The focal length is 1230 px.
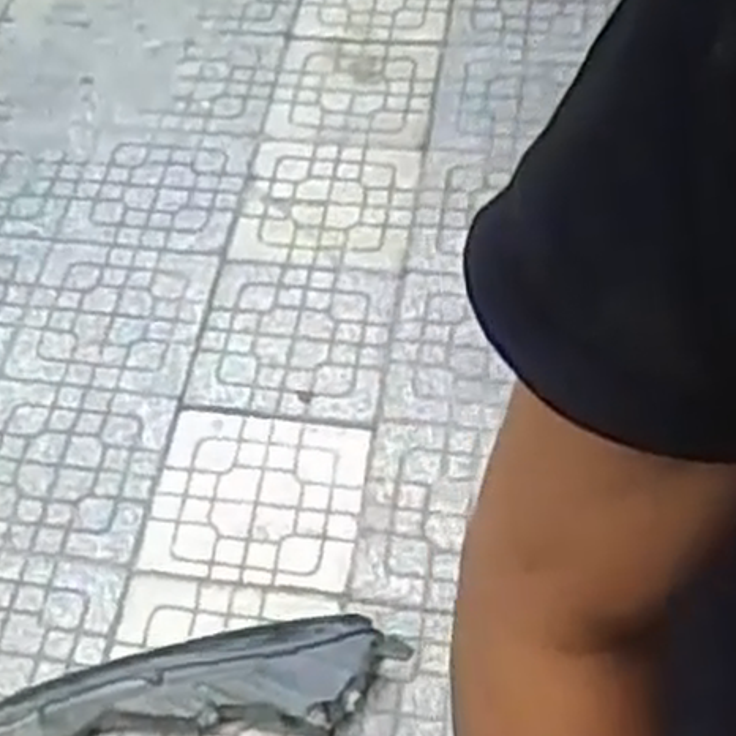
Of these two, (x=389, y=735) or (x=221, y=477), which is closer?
(x=389, y=735)

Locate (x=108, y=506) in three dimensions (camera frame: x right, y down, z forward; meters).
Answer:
(-0.363, 0.193, 1.689)

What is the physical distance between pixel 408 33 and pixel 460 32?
3.71 inches

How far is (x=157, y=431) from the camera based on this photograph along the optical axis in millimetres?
1757

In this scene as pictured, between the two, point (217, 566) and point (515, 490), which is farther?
point (217, 566)

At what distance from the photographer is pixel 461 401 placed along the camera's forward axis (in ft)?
5.872

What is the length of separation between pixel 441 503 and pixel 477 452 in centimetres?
10.3

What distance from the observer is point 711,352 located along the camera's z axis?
0.952 feet

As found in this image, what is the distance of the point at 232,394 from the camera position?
1.806 meters

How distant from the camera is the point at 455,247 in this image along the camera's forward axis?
196.1 centimetres

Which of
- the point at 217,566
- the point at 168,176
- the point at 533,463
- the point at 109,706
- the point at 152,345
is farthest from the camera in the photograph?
the point at 168,176

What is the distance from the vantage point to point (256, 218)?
2004 millimetres

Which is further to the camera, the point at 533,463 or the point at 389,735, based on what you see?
the point at 389,735

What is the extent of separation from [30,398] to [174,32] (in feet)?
2.826

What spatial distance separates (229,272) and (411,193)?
33.6 centimetres

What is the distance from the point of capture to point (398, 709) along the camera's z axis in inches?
58.97

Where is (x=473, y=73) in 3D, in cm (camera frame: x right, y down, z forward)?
(18.0, -51.5, 220.4)

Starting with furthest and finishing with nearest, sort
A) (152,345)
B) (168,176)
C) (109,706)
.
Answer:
(168,176) → (152,345) → (109,706)

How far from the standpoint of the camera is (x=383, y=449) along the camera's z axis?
68.24 inches

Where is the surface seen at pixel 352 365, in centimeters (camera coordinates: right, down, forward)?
(-2.4, -0.3, 182.9)

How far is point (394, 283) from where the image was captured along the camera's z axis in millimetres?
1924

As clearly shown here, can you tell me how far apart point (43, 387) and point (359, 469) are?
0.494m

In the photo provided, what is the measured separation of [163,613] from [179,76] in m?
1.065
